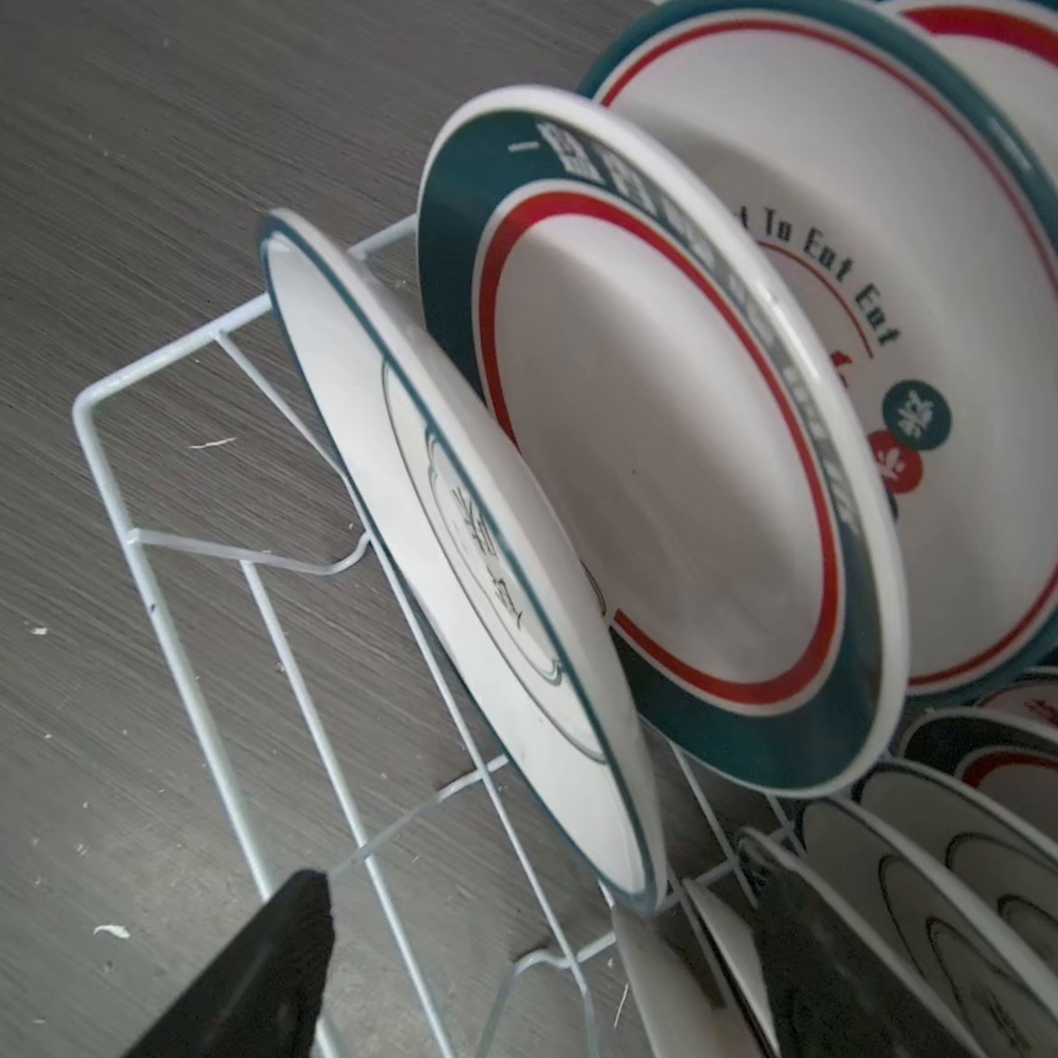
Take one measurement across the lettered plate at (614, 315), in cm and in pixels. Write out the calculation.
Physical span ≈ 16.0 cm
Edges: (491, 92), (862, 770)
Span in pixels = √((862 - 491)² + (770 - 92)²) = 773 px
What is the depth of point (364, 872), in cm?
27.4
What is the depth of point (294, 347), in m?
0.190
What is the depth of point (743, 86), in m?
0.156
